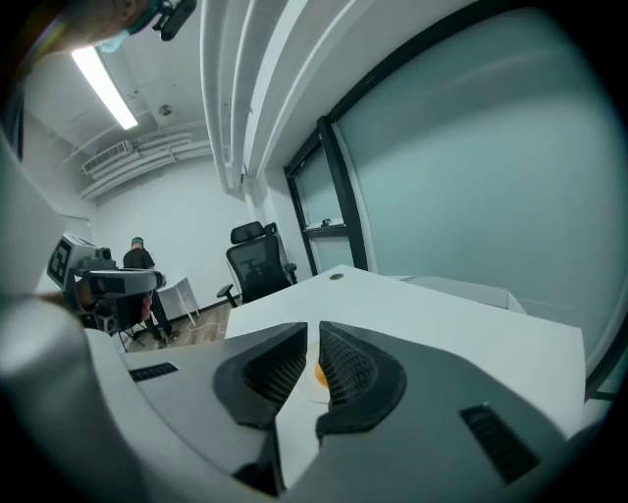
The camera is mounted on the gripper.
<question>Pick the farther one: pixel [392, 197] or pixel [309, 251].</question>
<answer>pixel [309, 251]</answer>
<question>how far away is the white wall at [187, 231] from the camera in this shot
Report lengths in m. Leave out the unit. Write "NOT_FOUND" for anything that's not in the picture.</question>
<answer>2.14</answer>
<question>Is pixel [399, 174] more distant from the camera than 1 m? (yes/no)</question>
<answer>no</answer>
